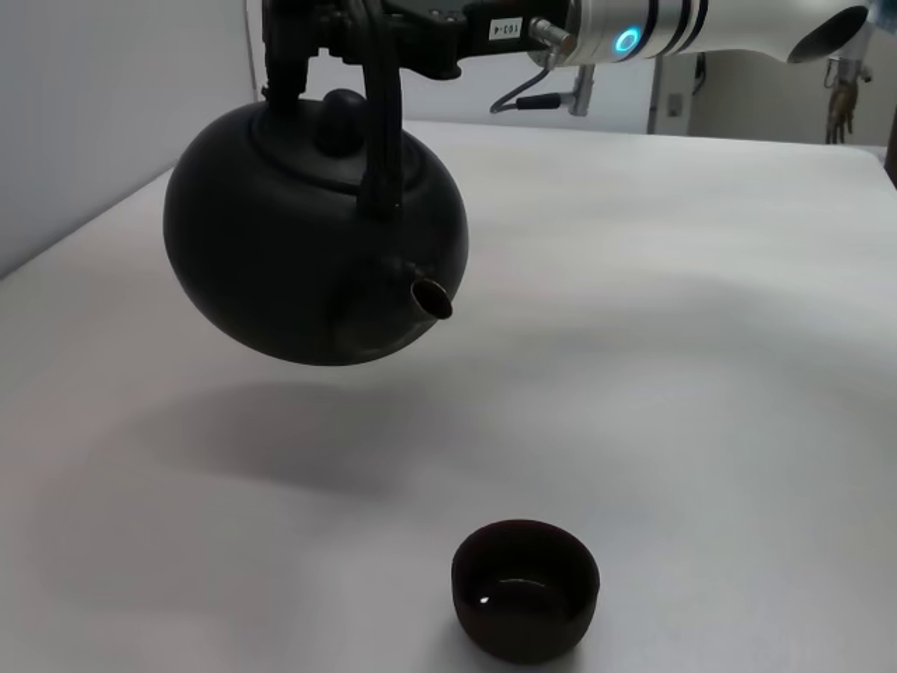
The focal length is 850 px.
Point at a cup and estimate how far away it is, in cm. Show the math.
Location: (526, 586)
Opposite edges: (452, 593), (597, 593)
Apparent size = 597 - 452 = 145 px
Actual size: about 5.0 cm
Distance from the camera = focal length * actual size / apparent size = 850 * 5.0 / 145 = 29.3 cm
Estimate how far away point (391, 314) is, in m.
0.32
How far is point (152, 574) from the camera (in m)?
0.34
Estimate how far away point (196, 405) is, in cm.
44.1
